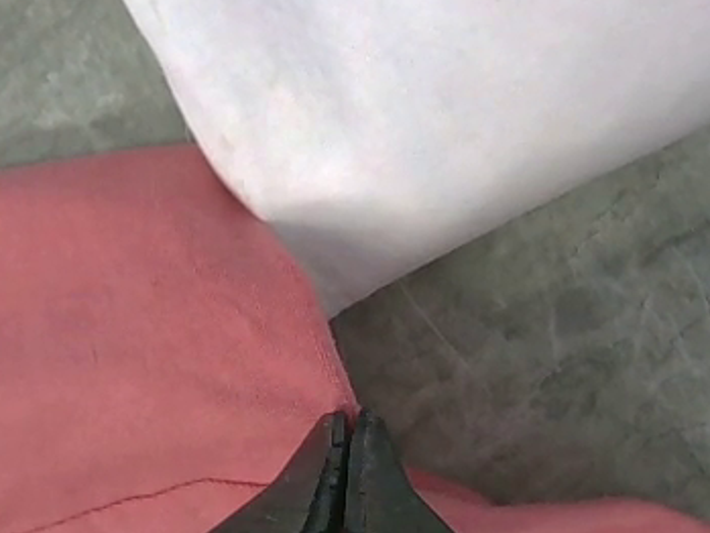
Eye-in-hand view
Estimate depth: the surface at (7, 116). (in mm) Approximately 224 mm.
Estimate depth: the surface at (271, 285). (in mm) Approximately 196 mm.
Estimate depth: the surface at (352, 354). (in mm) Approximately 209 mm.
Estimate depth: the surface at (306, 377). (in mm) Approximately 196 mm.
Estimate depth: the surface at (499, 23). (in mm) Approximately 168 mm.
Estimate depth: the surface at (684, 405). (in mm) Approximately 192 mm.
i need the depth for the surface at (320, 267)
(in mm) Approximately 189 mm.
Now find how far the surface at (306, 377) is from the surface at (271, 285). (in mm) Approximately 24 mm.
